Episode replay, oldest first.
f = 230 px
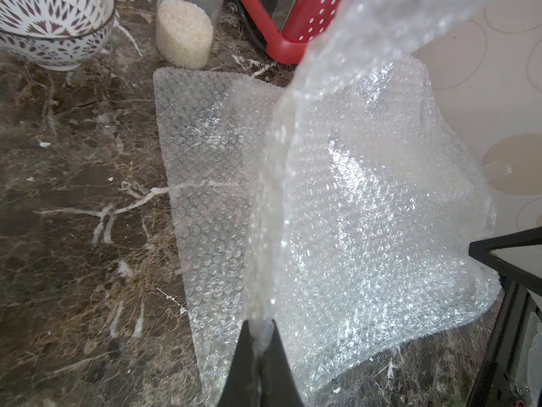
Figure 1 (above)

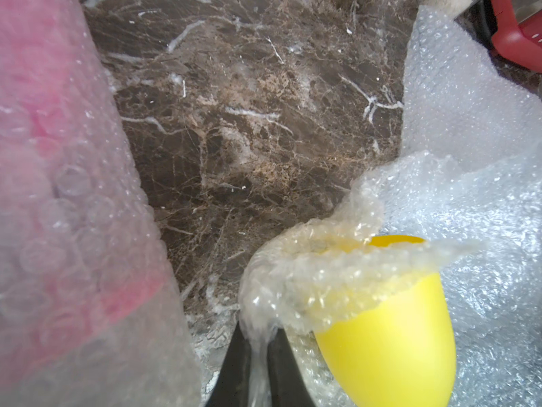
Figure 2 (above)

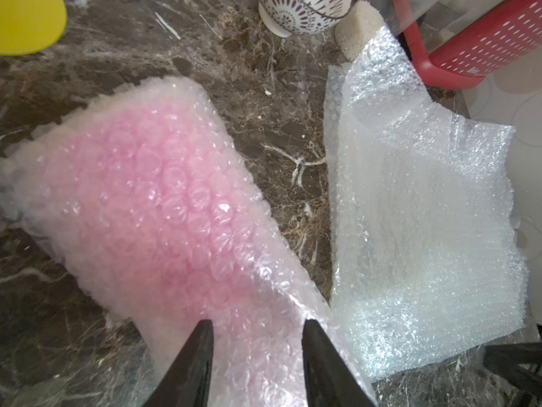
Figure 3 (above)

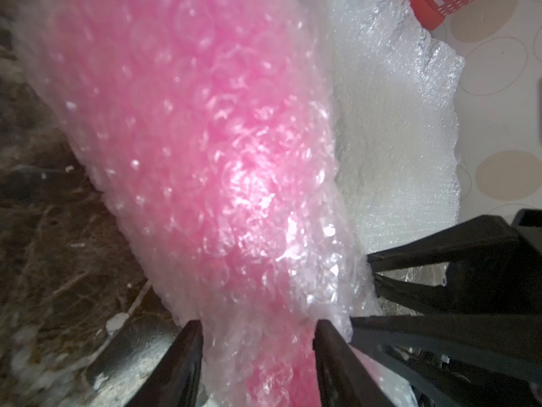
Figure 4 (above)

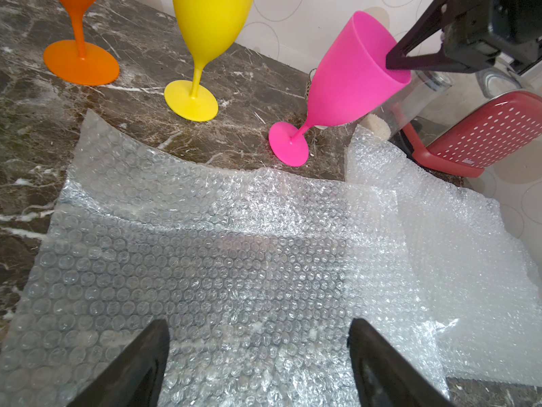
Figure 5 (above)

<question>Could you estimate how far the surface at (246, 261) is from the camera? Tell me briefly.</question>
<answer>Approximately 244 millimeters.</answer>
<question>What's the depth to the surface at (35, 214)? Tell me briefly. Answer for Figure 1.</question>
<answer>166 millimeters, roughly.</answer>
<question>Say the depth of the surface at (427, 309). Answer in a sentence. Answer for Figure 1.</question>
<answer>The surface at (427, 309) sits about 307 millimeters away.</answer>
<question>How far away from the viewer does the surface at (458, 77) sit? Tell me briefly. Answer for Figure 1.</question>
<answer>Approximately 443 millimeters.</answer>
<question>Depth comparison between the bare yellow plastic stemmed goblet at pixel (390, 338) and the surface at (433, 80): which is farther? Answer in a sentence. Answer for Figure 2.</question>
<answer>The surface at (433, 80) lies farther out.</answer>
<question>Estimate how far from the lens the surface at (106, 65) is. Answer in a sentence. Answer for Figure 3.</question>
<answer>It's roughly 161 millimeters from the lens.</answer>
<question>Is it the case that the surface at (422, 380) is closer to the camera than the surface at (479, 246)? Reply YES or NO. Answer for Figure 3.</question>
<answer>YES</answer>
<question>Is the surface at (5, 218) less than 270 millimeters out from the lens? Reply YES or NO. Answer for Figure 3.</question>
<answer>YES</answer>
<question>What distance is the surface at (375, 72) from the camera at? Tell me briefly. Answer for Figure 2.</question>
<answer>About 260 millimeters from the camera.</answer>
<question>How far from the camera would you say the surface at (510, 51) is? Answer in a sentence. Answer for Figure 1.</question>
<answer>I'd estimate 388 millimeters.</answer>
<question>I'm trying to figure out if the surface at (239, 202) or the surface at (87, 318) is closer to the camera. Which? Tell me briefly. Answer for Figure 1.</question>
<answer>Going with the surface at (87, 318).</answer>
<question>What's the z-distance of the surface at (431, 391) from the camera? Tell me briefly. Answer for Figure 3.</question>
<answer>About 286 millimeters from the camera.</answer>
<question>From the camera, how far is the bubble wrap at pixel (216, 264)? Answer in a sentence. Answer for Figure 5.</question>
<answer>The bubble wrap at pixel (216, 264) sits about 227 millimeters away.</answer>
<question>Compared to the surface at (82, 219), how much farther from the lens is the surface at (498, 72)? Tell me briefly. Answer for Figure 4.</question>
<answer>Just about 419 millimeters.</answer>
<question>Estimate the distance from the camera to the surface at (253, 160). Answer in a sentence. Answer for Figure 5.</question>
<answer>It's 321 millimeters away.</answer>
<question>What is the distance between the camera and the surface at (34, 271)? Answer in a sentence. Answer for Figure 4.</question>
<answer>It's 87 millimeters away.</answer>
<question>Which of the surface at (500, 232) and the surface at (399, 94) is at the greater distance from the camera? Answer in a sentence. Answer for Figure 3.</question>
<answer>The surface at (500, 232) sits farther back.</answer>
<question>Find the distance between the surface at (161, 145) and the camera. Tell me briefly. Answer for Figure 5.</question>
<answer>Close to 262 millimeters.</answer>
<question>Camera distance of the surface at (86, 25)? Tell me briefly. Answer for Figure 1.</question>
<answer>Around 212 millimeters.</answer>
